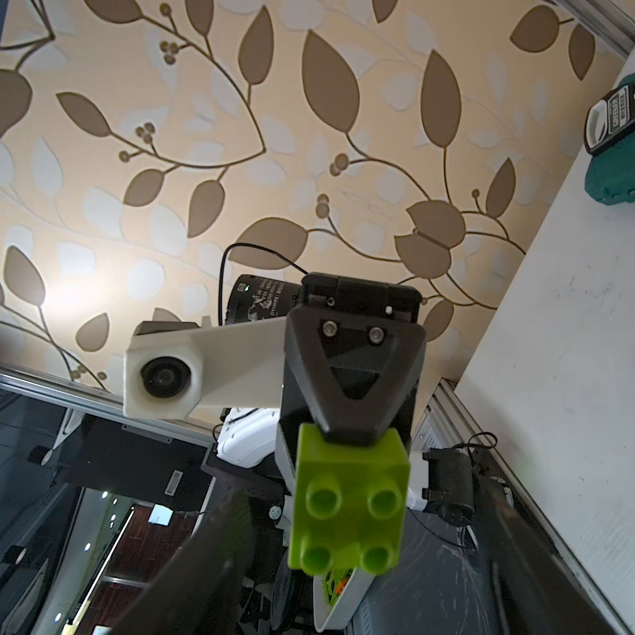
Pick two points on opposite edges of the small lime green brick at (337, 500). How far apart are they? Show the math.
Physical span ≈ 3.3 cm
Opposite edges: (294, 497), (405, 506)
Span in pixels = sqrt((405 - 294)^2 + (506 - 497)^2) = 111 px
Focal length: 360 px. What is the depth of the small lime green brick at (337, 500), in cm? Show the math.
Depth = focal length * physical span / span in pixels = 360 * 3.3 / 111 = 10.7 cm
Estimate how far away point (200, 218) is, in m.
0.689
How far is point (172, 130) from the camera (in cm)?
63.7
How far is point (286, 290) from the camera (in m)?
0.295
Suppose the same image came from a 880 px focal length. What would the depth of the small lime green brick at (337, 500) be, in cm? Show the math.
Depth = focal length * physical span / span in pixels = 880 * 3.3 / 111 = 26.2 cm
